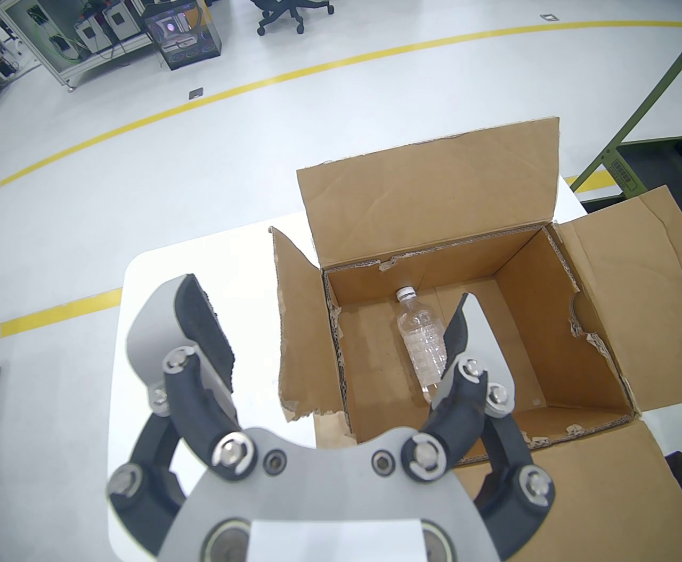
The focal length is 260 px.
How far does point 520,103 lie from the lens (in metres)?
1.443

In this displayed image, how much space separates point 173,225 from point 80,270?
0.606m

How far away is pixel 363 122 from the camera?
1.521m

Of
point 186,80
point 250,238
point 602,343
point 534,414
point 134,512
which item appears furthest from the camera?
point 186,80

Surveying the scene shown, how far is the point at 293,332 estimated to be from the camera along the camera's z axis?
0.665 feet

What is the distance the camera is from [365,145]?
4.765ft

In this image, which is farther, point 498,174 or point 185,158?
point 185,158

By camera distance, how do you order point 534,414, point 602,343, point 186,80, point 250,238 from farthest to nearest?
point 186,80 → point 250,238 → point 534,414 → point 602,343

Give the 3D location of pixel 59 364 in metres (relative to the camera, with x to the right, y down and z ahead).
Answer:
(-1.378, 0.406, 1.182)

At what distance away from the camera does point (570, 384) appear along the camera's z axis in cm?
31.8

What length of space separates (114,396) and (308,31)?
9.189ft

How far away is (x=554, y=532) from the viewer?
0.197m

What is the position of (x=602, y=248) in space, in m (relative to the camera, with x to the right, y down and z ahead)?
(0.318, -0.042, 0.278)

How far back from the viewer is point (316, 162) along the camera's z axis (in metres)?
1.448

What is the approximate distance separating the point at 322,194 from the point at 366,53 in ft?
7.205

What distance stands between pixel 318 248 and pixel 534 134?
282 millimetres

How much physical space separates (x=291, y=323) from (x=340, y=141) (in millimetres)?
1556

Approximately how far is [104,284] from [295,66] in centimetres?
195.4

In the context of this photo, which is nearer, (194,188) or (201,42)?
(194,188)

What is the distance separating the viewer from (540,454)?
228 millimetres

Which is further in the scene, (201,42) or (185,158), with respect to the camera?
(201,42)

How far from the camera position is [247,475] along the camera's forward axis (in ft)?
0.202

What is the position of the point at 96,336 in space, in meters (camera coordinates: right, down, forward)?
(-1.186, 0.265, 1.214)
